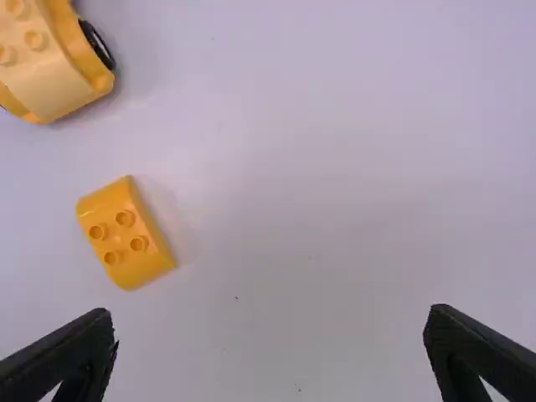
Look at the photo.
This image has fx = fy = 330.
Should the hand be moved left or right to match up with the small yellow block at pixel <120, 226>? left
